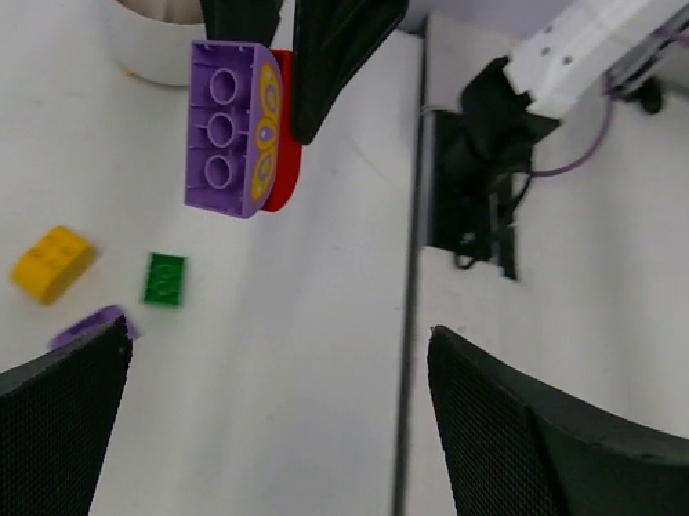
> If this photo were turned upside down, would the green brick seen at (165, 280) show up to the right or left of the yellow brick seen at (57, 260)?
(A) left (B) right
(A)
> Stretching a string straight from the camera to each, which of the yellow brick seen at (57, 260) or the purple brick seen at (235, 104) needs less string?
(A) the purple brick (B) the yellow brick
(A)
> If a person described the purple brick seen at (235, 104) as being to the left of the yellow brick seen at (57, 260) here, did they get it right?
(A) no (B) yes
(A)
